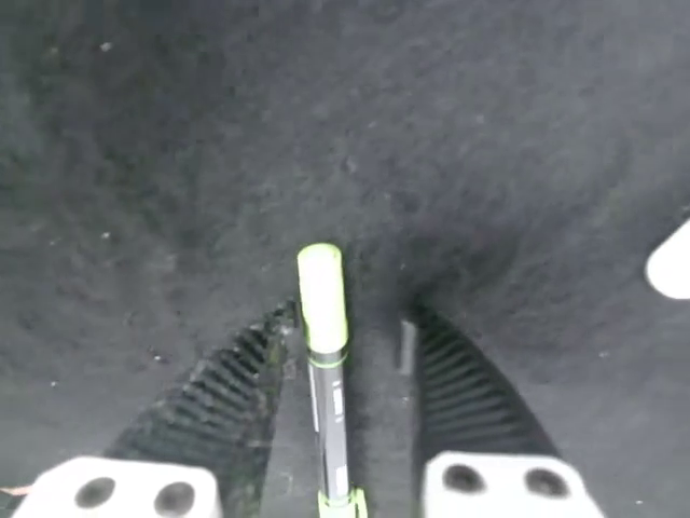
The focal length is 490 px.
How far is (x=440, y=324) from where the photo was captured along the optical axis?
0.113 m

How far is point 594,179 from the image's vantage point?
9.7 centimetres

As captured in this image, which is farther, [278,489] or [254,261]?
[278,489]

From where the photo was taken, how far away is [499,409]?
90 millimetres

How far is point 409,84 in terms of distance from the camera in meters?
0.091

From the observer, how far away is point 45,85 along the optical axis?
99 mm

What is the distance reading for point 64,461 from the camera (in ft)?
0.603

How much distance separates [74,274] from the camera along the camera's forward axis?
0.128 meters

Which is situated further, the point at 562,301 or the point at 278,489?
the point at 278,489

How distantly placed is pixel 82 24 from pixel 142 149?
0.083 ft

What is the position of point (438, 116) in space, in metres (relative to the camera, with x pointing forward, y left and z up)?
(0.093, -0.019, 0.026)

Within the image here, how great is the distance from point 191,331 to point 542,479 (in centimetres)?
9.5

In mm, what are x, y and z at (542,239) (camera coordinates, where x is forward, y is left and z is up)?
(106, -44, 3)

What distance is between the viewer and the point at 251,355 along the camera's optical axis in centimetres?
10.6

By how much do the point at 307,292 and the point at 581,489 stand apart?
0.224 feet

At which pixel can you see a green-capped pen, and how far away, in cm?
[321,297], 11.8 cm

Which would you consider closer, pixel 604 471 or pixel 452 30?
pixel 452 30

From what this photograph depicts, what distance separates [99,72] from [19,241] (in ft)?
0.177
